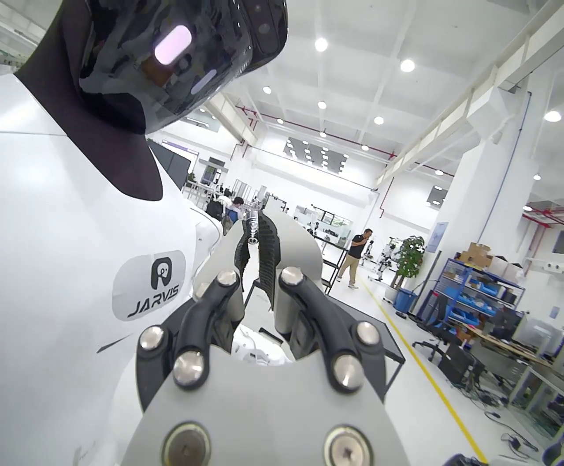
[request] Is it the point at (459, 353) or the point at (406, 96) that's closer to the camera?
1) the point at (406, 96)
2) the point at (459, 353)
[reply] 2
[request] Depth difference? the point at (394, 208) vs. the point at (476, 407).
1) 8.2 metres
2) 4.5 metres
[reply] 2
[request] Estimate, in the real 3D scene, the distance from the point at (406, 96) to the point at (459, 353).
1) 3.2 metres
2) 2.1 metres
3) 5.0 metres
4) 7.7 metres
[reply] 3
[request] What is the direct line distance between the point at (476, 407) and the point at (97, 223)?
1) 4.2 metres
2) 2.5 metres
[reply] 1
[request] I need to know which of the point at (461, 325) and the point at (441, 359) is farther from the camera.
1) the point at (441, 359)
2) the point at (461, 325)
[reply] 2
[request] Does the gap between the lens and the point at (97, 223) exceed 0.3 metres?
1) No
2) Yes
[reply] 1
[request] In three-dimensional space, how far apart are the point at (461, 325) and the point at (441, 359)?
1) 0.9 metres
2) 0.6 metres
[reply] 1
